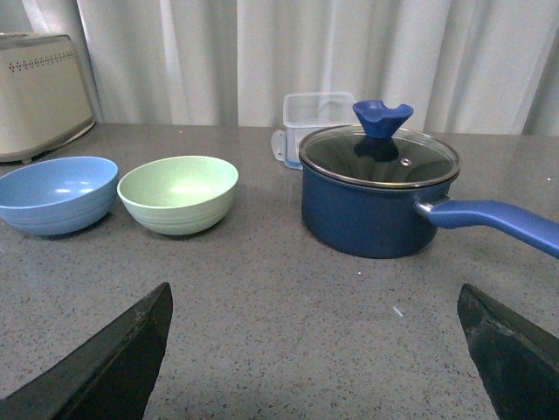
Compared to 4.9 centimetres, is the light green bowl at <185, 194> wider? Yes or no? Yes.
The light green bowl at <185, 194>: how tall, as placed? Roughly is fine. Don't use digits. Six centimetres.
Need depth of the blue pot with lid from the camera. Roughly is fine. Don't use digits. Thirty-one centimetres.
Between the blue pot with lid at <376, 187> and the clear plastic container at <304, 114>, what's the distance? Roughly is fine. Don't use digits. Forty-six centimetres.
